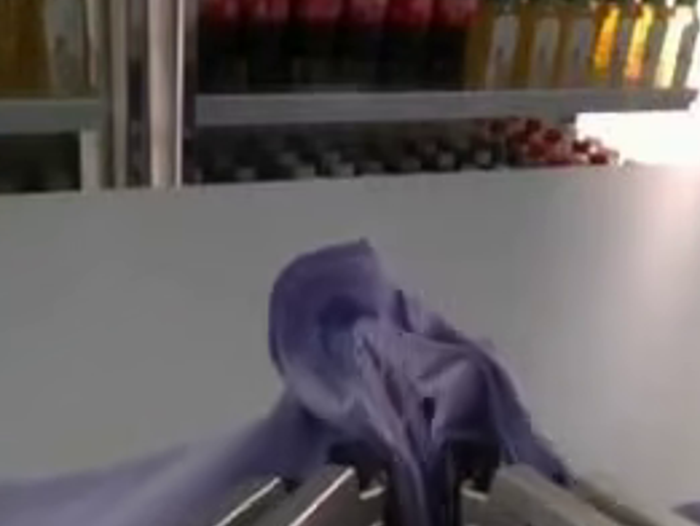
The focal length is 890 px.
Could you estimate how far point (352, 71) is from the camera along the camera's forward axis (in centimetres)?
122.9

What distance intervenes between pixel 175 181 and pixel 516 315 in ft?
2.17

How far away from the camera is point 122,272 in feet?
1.55

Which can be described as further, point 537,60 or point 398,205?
point 537,60

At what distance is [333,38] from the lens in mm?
1196

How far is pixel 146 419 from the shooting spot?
1.161 feet

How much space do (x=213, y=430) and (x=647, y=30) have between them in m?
1.26

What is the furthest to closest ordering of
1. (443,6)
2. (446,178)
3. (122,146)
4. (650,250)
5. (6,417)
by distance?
(443,6)
(122,146)
(446,178)
(650,250)
(6,417)

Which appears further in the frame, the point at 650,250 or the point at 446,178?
the point at 446,178

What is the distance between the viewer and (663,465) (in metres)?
0.36

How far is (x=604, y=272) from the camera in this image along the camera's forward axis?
0.54 meters

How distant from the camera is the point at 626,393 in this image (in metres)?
0.41

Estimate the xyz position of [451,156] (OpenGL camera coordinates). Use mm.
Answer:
(170, 177, -1473)

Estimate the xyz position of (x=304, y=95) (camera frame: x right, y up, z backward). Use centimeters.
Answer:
(-6.0, 22.3, -117.5)

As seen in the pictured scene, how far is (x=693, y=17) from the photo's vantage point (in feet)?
4.72

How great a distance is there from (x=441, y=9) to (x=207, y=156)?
408mm

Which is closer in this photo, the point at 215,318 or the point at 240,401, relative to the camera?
the point at 240,401

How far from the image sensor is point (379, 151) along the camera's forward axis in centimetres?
147.8

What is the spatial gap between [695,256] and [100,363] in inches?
15.57

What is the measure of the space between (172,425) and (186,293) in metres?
0.11

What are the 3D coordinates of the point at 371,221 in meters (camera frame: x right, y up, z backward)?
(0.014, 0.027, -0.580)

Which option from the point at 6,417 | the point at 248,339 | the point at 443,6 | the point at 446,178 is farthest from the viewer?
the point at 443,6

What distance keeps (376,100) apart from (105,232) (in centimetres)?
75.9
